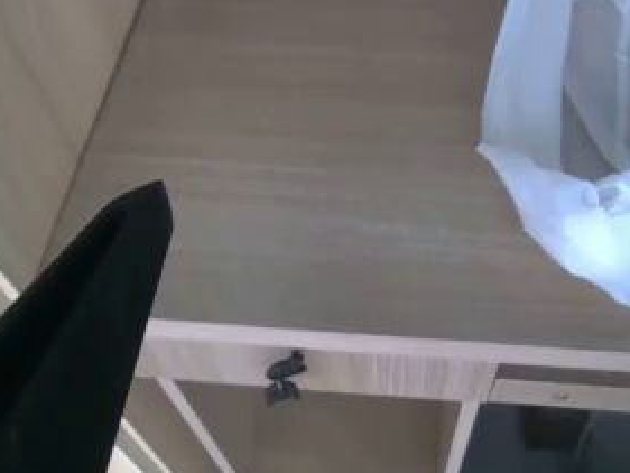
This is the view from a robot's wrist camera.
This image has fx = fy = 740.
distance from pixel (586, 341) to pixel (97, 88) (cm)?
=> Measured in 3D, the distance from pixel (586, 341) to pixel (97, 88) is 40 cm.
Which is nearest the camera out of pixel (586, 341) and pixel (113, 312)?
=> Between pixel (586, 341) and pixel (113, 312), the one more in the foreground is pixel (113, 312).
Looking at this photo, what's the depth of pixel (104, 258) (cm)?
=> Pixel (104, 258) is at a depth of 11 cm.
